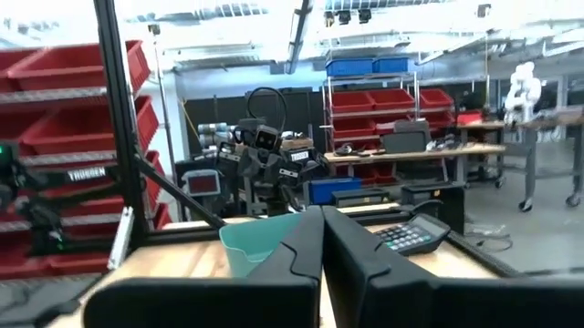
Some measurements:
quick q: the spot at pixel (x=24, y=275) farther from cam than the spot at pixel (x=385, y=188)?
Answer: Nope.
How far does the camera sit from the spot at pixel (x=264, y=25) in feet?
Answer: 10.9
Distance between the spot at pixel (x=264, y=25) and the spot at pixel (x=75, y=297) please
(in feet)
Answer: 10.9
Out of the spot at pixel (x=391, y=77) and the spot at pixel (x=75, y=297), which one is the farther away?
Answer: spot at pixel (x=391, y=77)
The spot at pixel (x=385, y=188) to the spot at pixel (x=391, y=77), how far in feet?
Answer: 4.0
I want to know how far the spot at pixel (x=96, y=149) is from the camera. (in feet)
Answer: 4.4
